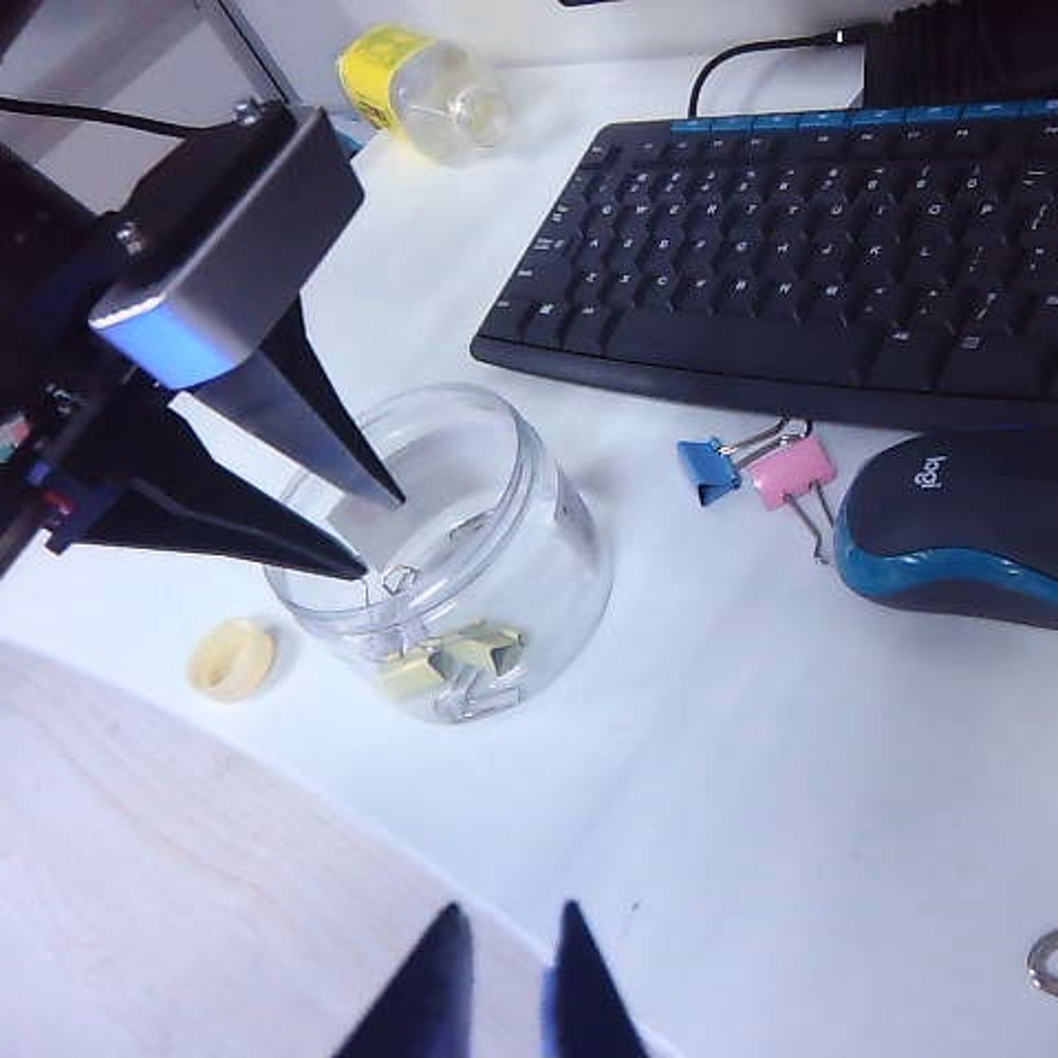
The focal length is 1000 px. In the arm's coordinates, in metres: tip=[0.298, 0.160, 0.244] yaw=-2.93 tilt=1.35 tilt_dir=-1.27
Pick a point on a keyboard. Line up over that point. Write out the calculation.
Keyboard: pixel (1037, 263)
Where the gripper would land: below the image
Offset right in the image ~ 0.103 m
Offset up in the image ~ 0.255 m
Image right, in the arm's axes = (cos(yaw), sin(yaw)) = (cos(-2.93), sin(-2.93)) = (-0.978, -0.210)
Image up, in the arm's axes = (-sin(yaw), cos(yaw)) = (0.210, -0.978)
Move = offset right * image right + offset up * image up = 0.103 * (-0.978, -0.210) + 0.255 * (0.210, -0.978) = (-0.047, -0.271) m
Goal = tip + move = (0.298, 0.160) + (-0.047, -0.271) = (0.251, -0.111) m
Distance to move = sqrt((-0.047)**2 + (-0.271)**2) = 0.275 m
Lined up before moving (within 0.02 m)? 0.275 >= 0.02, so no
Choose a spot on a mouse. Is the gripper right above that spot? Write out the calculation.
Mouse: pixel (1052, 527)
Where the gripper would land: below the image
Offset right in the image ~ 0.078 m
Offset up in the image ~ 0.147 m
Image right, in the arm's axes = (cos(yaw), sin(yaw)) = (cos(-2.93), sin(-2.93)) = (-0.978, -0.210)
Image up, in the arm's axes = (-sin(yaw), cos(yaw)) = (0.210, -0.978)
Move = offset right * image right + offset up * image up = 0.078 * (-0.978, -0.210) + 0.147 * (0.210, -0.978) = (-0.045, -0.160) m
Goal = tip + move = (0.298, 0.160) + (-0.045, -0.160) = (0.253, 0.000) m
Distance to move = sqrt((-0.045)**2 + (-0.160)**2) = 0.166 m
Lined up (within 0.02 m)? 0.166 >= 0.02, so no
